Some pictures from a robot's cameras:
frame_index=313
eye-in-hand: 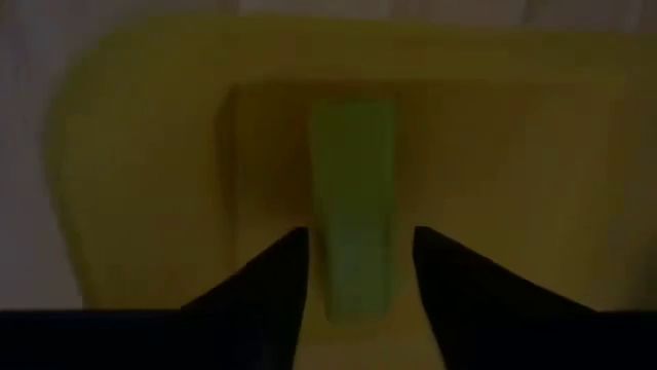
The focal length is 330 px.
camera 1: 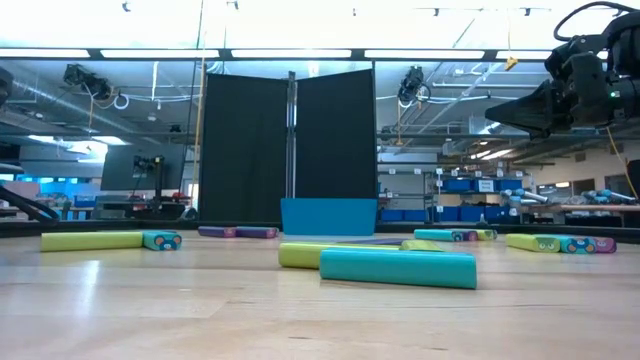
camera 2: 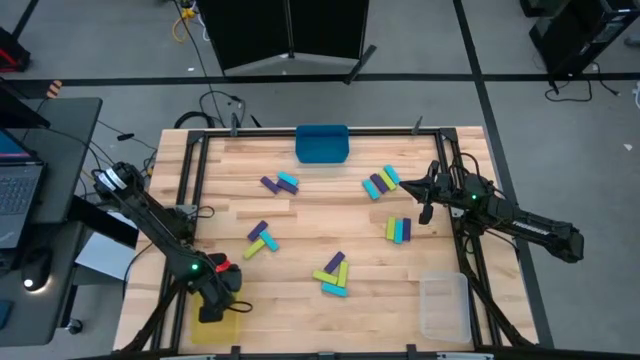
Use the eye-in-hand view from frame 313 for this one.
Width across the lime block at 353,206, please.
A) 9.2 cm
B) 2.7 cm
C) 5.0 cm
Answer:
B)
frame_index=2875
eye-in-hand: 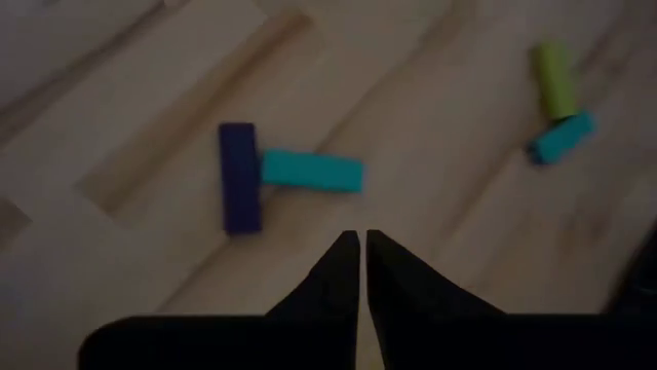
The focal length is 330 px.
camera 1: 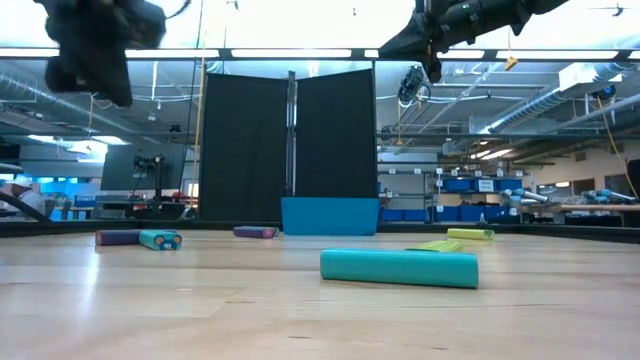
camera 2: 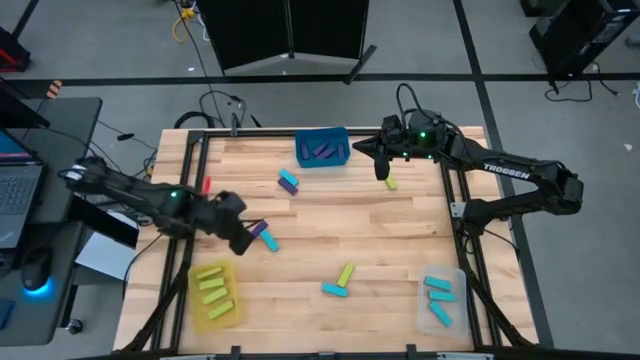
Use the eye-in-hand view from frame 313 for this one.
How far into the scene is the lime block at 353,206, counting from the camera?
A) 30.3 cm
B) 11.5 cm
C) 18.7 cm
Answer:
B)
